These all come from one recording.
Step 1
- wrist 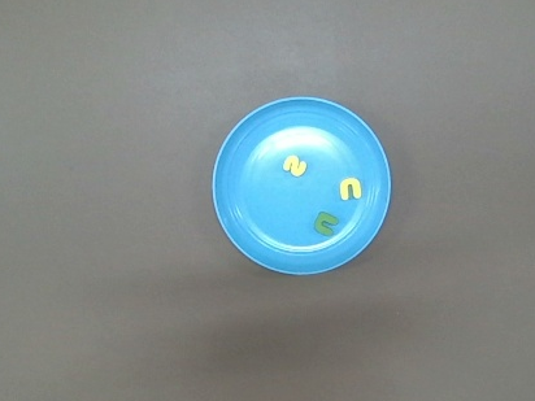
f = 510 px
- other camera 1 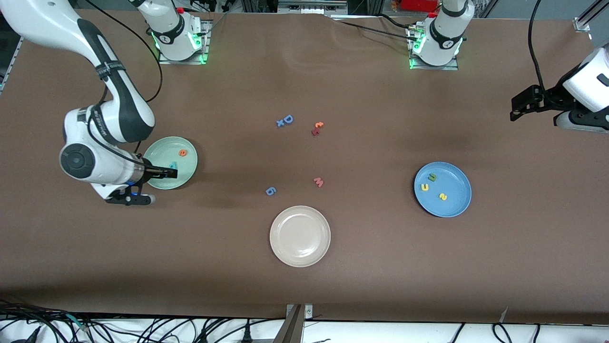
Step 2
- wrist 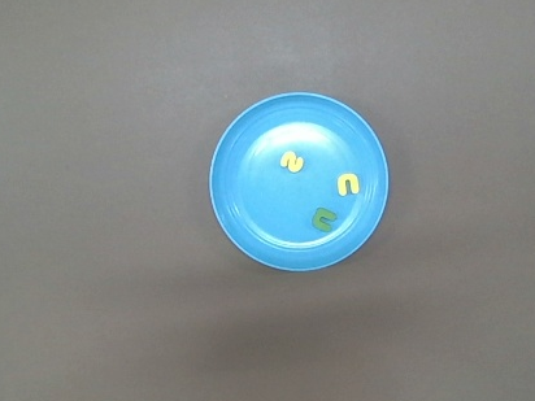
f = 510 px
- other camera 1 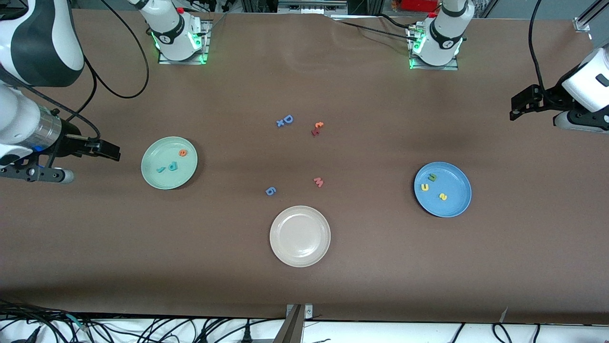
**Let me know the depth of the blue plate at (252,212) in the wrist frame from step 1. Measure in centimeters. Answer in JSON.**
{"result_cm": 57.8}

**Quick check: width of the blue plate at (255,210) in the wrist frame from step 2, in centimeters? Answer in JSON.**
{"result_cm": 19.8}

